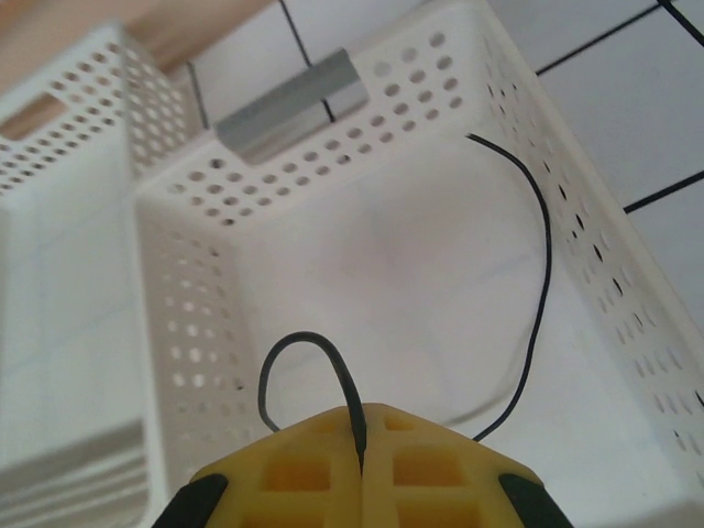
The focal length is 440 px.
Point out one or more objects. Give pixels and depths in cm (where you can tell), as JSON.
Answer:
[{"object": "white perforated plastic basket", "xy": [616, 209], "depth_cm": 14.6}, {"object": "thin black cable", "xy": [548, 254]}]

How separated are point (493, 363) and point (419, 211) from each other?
3.79 inches

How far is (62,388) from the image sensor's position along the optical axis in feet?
1.105

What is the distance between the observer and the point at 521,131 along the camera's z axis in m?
0.206

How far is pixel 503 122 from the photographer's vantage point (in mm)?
230

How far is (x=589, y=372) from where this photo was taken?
0.671 feet

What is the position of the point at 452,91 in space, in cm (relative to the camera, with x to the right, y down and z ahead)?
(5.6, -9.8, 23.9)

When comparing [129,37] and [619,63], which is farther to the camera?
[129,37]

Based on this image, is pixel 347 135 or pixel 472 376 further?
pixel 347 135

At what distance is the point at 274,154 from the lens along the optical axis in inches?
9.73

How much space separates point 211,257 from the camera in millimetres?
280

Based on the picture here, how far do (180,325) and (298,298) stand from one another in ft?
0.238

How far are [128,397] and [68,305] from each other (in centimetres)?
11.1

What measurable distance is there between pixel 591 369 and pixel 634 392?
0.063 feet

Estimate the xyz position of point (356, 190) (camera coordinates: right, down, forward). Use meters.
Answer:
(0.003, -0.050, 0.278)

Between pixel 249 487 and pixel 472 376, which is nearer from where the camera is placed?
pixel 249 487

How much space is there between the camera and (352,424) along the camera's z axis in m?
0.080

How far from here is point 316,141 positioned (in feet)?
0.807
